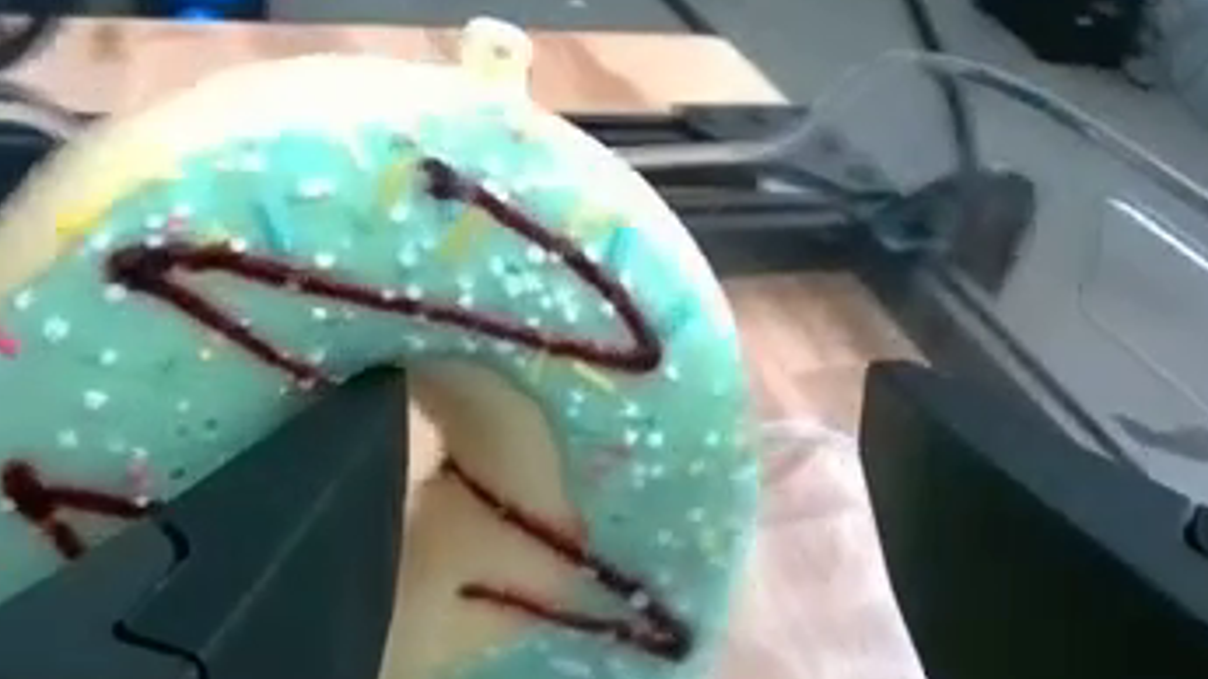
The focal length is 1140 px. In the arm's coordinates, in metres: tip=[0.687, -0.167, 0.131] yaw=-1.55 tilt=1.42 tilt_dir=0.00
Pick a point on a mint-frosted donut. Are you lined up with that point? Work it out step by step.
Mint-frosted donut: pixel (344, 218)
Spot straight below the gripper: (665, 427)
Gap right in the picture ≈ -0.031 m
Gap up in the picture ≈ -0.002 m
Picture right, in the arm's axes = (cos(yaw), sin(yaw)) = (cos(-1.55), sin(-1.55)) = (0.021, -1.000)
Picture up, in the arm's axes = (-sin(yaw), cos(yaw)) = (1.000, 0.021)
Move = gap right × picture right + gap up × picture up = -0.031 × (0.021, -1.000) + (-0.002) × (1.000, 0.021) = (-0.003, 0.031) m
New position = tip + move = (0.687, -0.167) + (-0.003, 0.031) = (0.684, -0.136) m
Length of the move = √((-0.003)² + 0.031²) = 0.031 m
Lined up (within 0.02 m)? 0.031 ≥ 0.02, so no
